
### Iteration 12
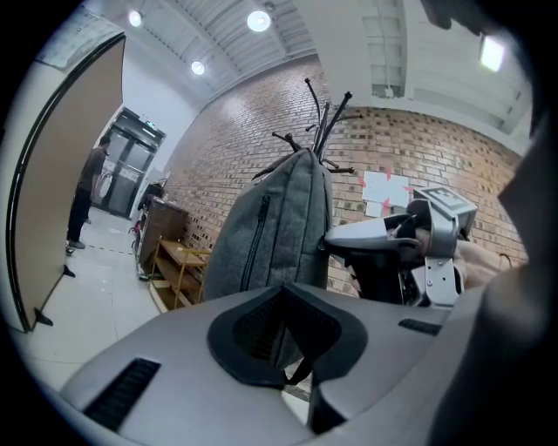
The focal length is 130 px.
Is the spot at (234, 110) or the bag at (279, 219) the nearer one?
The bag at (279, 219).

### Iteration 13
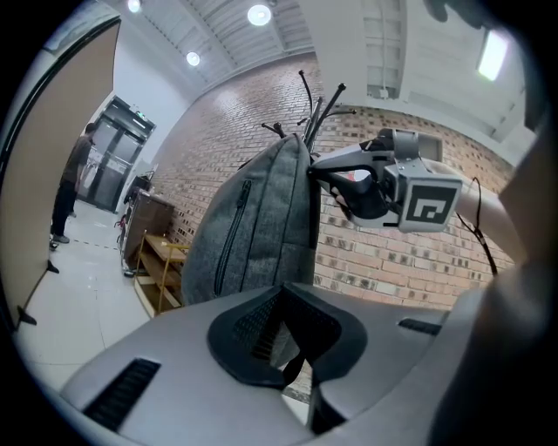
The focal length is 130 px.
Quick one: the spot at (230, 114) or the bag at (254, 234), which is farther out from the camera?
The spot at (230, 114).
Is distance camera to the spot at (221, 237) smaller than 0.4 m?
Yep.

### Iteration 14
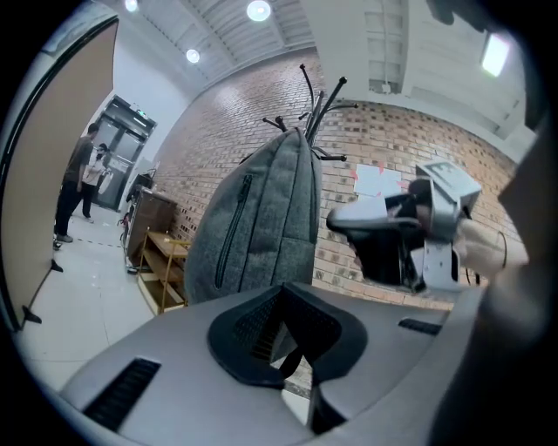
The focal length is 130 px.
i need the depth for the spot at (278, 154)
Approximately 0.19 m.
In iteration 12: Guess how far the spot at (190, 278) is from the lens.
Approximately 1.12 m.
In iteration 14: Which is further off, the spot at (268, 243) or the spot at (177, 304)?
The spot at (177, 304).
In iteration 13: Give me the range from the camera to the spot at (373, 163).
Approximately 0.13 m.
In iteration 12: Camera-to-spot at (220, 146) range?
Approximately 1.66 m.
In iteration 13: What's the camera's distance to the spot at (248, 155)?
Approximately 1.15 m.
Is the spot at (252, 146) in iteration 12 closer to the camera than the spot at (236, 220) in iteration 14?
Nope.
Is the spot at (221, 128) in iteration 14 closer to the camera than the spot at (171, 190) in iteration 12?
Yep.
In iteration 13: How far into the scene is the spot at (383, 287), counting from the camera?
Approximately 0.55 m.
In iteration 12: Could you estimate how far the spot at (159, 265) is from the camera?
Approximately 1.10 m.
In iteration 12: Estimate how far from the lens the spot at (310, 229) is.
Approximately 0.18 m.
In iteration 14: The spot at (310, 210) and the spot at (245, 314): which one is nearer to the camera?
The spot at (245, 314).
